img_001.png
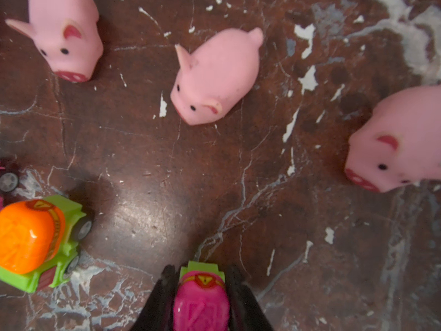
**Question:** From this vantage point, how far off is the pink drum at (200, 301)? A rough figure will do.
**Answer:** 3 inches

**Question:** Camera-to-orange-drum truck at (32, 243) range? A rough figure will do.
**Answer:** 3 inches

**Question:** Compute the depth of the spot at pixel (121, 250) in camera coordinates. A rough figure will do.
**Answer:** 4 inches

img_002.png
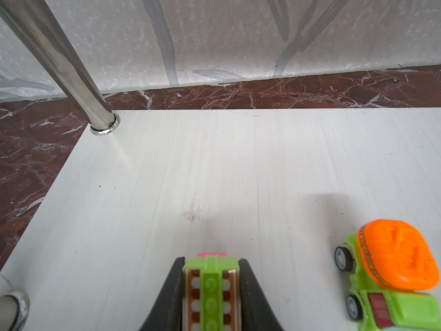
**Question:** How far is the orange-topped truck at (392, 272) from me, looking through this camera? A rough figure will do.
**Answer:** 3 inches

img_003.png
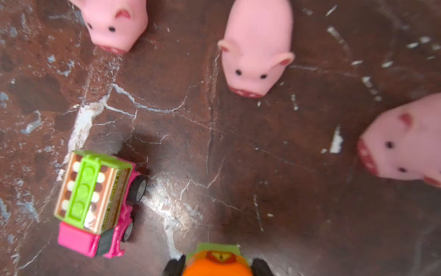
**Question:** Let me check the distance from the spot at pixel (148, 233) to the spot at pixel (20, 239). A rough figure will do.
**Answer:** 3 inches

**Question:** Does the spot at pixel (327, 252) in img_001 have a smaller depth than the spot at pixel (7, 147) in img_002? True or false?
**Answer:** true

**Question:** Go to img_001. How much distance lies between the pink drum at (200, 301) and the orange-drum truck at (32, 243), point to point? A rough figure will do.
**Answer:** 3 inches

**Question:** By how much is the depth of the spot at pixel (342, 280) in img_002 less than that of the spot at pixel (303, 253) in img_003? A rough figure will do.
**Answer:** 1 inch

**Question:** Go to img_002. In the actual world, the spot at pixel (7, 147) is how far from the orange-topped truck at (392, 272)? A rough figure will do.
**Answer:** 18 inches

